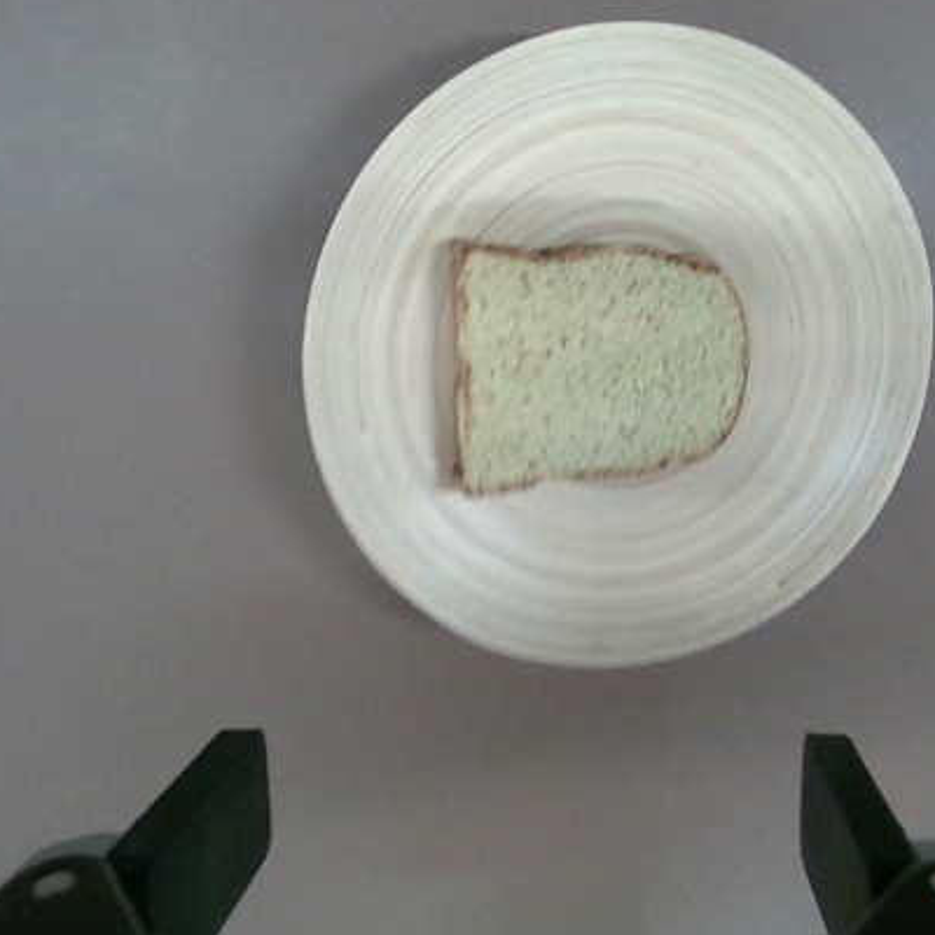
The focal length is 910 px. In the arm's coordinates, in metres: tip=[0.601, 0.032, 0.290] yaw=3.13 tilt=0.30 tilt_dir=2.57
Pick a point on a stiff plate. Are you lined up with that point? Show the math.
Stiff plate: at (819, 482)
Spot straight below the gripper: (420, 443)
Error right in the image ≈ 0.202 m
Error up in the image ≈ -0.035 m
Image right, in the arm's axes = (cos(yaw), sin(yaw)) = (cos(3.13), sin(3.13)) = (-1.000, 0.012)
Image up, in the arm's axes = (-sin(yaw), cos(yaw)) = (-0.012, -1.000)
Move = error right × image right + error up × image up = 0.202 × (-1.000, 0.012) + (-0.035) × (-0.012, -1.000) = (-0.202, 0.037) m
New position = tip + move = (0.601, 0.032) + (-0.202, 0.037) = (0.399, 0.069) m
Distance to move = √((-0.202)² + 0.037²) = 0.205 m
Lined up (within 0.02 m)? 0.205 ≥ 0.02, so no
